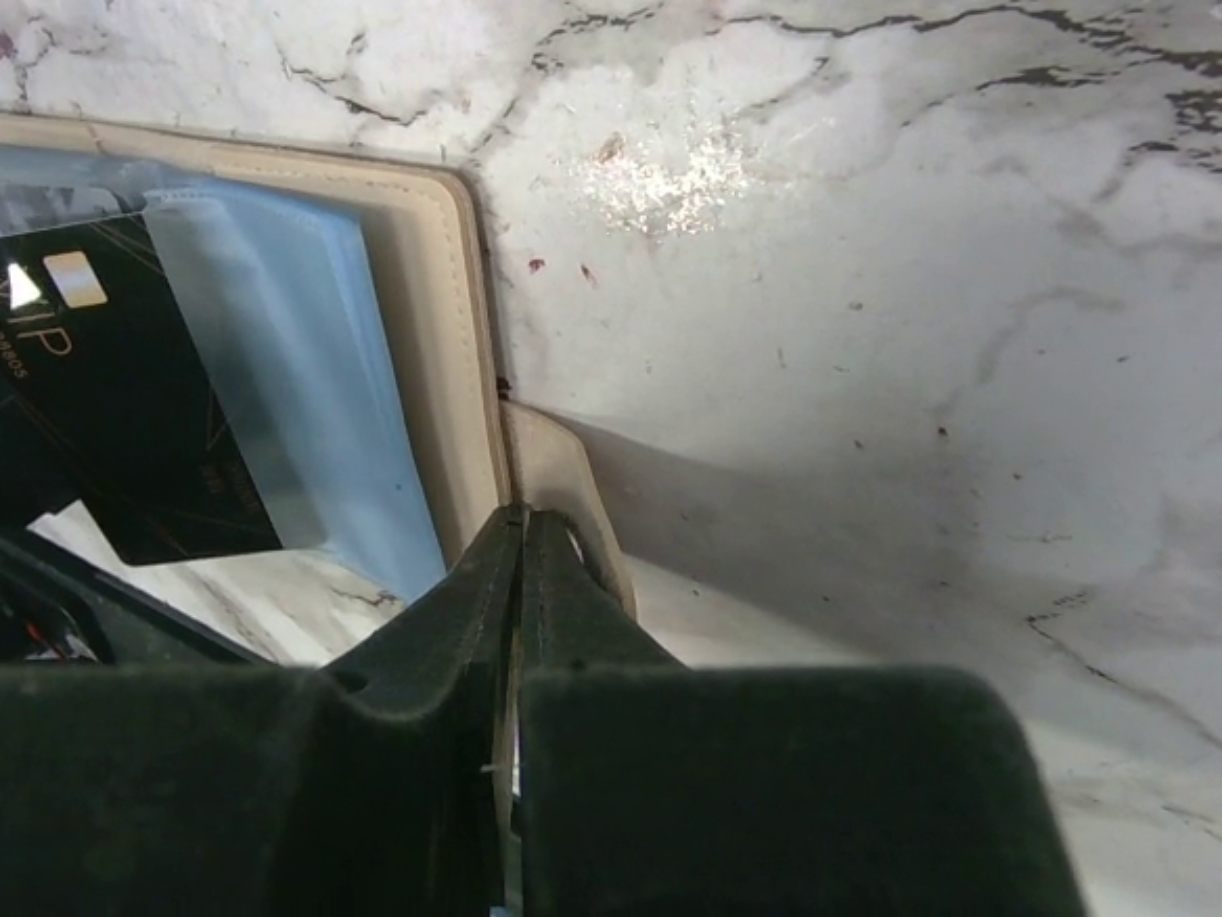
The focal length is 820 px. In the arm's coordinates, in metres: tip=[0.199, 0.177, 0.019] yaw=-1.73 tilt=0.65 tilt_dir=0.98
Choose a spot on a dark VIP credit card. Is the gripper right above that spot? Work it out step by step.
Dark VIP credit card: at (74, 310)
Where the gripper would land: (553, 505)
Offset right in the image ≈ -0.091 m
Offset up in the image ≈ 0.030 m
Image right, in the arm's axes = (cos(yaw), sin(yaw)) = (cos(-1.73), sin(-1.73)) = (-0.159, -0.987)
Image up, in the arm's axes = (-sin(yaw), cos(yaw)) = (0.987, -0.159)
Move = offset right × image right + offset up × image up = -0.091 × (-0.159, -0.987) + 0.030 × (0.987, -0.159) = (0.044, 0.085) m
Goal = tip + move = (0.199, 0.177) + (0.044, 0.085) = (0.243, 0.262) m
Distance to move = √(0.044² + 0.085²) = 0.096 m
Lined up (within 0.02 m)? 0.096 ≥ 0.02, so no
